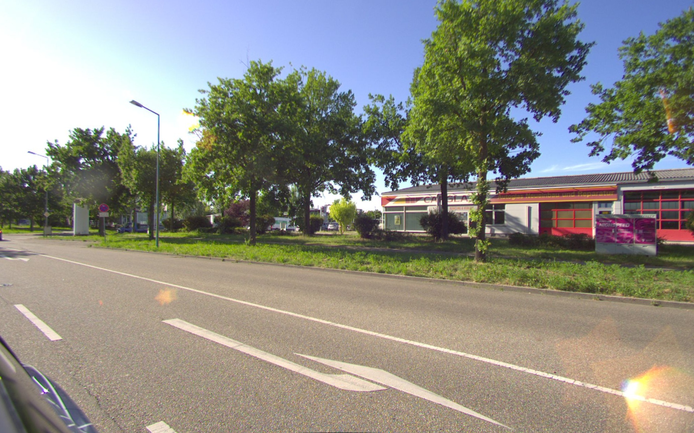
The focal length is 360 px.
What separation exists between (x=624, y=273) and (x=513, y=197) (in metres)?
21.8

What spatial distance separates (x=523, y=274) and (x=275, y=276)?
7.15 meters

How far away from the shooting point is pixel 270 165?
1681 centimetres

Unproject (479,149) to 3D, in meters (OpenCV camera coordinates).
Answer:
(4.54, -2.11, 11.83)

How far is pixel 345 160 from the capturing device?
85.9 ft

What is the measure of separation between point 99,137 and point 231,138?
24564 mm

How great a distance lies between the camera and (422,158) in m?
19.0

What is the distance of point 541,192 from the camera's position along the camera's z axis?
2812cm

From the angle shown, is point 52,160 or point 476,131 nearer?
point 476,131

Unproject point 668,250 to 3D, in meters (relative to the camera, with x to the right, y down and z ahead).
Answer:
(14.19, 1.47, 15.67)

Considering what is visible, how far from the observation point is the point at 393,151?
22.7 metres

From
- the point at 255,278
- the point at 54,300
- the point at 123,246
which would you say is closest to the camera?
the point at 54,300

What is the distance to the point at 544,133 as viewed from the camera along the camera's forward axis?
35.6ft

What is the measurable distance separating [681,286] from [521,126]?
221 inches

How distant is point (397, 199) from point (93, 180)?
1141 inches

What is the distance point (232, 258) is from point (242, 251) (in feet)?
4.04

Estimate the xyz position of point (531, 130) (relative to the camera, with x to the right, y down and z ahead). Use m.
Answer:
(5.54, -2.42, 10.55)

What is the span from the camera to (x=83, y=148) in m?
32.0

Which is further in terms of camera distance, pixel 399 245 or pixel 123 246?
pixel 123 246

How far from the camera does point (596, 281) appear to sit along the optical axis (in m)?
8.65

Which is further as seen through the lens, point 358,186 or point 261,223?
point 261,223

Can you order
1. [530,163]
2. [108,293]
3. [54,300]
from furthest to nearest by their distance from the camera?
[530,163], [108,293], [54,300]

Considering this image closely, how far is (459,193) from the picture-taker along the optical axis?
32047 millimetres
